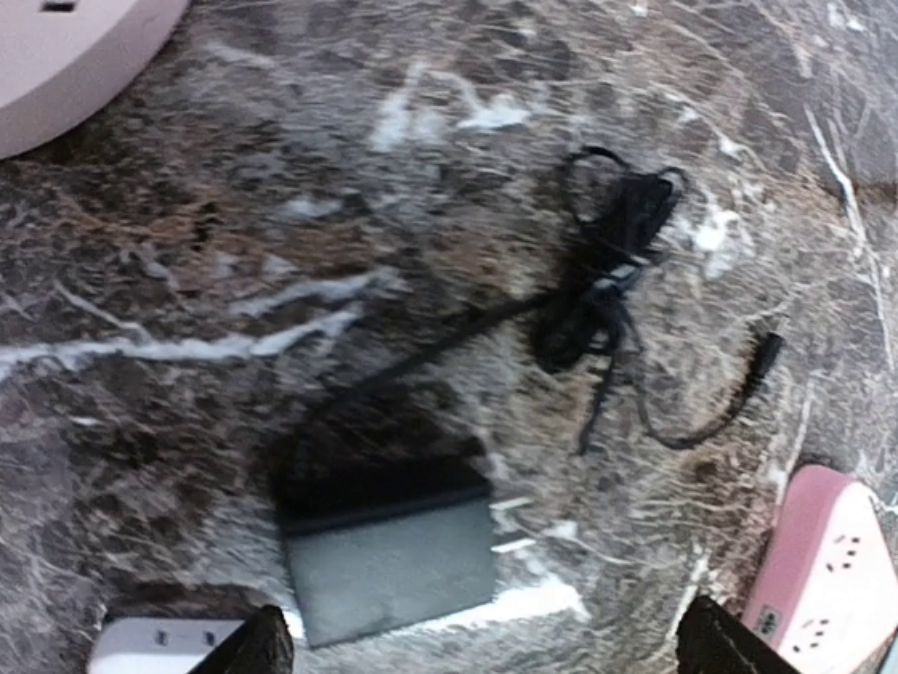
Guess how far the white plug located at (69, 28) is from the lens. Tell me briefly.
=> 6.9cm from the camera.
Is the white plug located at (69, 28) left or right of the gripper, and by how much? Tell me briefly.
=> 7.6cm to the left, approximately.
As seen by the hand camera, should the hand move up or down to line up on the white plug located at (69, 28)? Answer in a sentence.
=> Nudge it up.
